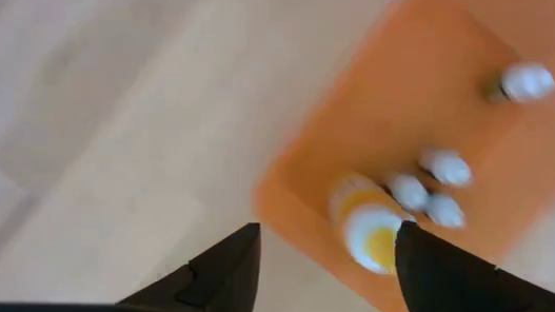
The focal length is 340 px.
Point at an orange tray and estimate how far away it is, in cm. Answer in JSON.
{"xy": [403, 105], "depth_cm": 22.9}
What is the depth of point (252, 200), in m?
0.24
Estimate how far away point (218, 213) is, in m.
0.24
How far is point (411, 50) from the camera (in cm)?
22.3
